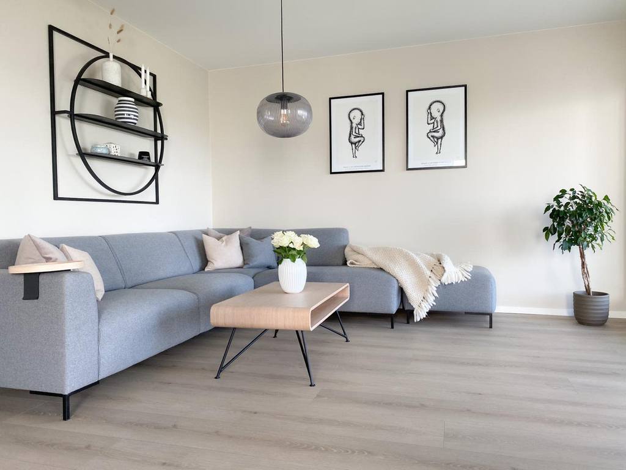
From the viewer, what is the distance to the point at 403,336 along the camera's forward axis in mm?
3332

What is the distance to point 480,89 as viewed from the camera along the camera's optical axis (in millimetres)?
4141

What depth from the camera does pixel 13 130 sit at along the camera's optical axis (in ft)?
8.86

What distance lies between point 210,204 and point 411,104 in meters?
2.41

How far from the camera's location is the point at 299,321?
2246 millimetres

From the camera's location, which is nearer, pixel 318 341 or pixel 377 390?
pixel 377 390

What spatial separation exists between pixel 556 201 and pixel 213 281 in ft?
9.48

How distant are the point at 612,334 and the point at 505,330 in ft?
2.44

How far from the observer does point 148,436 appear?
1802mm

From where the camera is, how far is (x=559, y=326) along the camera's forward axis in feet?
11.7

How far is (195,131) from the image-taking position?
4684mm

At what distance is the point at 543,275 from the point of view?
401cm

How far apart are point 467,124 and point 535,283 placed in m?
1.60

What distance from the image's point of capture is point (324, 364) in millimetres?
2680

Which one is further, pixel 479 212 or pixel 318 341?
pixel 479 212

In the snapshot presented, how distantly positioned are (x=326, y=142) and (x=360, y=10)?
1361mm

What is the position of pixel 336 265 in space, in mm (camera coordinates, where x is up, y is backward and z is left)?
(-289, -4133, -220)

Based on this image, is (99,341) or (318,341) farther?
(318,341)

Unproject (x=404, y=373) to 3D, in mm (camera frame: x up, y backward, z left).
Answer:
(-786, -2516, -521)

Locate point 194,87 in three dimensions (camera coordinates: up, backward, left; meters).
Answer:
(1.55, -4.66, 1.26)

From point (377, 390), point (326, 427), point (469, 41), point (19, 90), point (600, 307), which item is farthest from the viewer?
point (469, 41)

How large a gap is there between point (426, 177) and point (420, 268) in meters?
1.07

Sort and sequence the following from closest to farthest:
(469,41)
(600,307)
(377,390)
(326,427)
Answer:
(326,427) < (377,390) < (600,307) < (469,41)
